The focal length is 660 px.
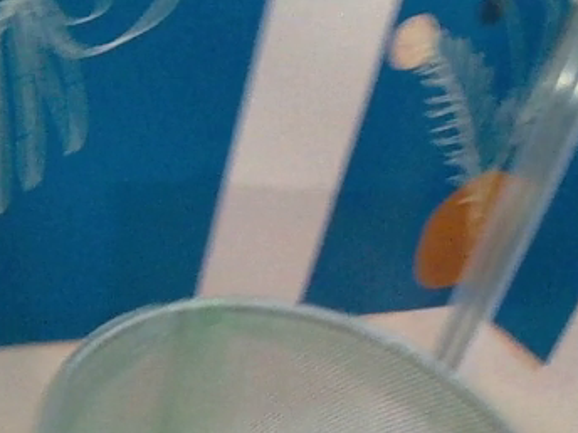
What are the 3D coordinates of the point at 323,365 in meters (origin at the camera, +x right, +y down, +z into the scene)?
(0.023, 0.100, 0.437)

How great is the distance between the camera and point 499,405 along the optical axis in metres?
0.83

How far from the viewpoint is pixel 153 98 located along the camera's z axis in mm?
516

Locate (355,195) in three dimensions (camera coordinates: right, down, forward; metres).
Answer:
(0.067, -0.020, 0.674)

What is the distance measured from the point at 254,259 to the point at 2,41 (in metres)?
0.30

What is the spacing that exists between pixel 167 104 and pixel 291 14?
0.12 m

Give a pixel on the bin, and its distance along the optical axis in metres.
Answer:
(304,313), 0.433 metres

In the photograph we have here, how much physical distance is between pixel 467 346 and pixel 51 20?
64.7 cm

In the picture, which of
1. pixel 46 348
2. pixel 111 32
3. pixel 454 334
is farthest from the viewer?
pixel 454 334

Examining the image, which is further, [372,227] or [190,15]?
[372,227]

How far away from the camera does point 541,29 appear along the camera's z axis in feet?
2.30

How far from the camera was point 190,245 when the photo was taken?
0.60 meters

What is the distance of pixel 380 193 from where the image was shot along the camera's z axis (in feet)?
2.27

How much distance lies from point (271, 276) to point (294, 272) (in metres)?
0.03

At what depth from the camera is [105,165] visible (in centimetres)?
52.1

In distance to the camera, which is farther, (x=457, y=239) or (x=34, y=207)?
(x=457, y=239)

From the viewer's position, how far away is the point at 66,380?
0.31m

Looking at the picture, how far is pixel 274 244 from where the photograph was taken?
2.130ft
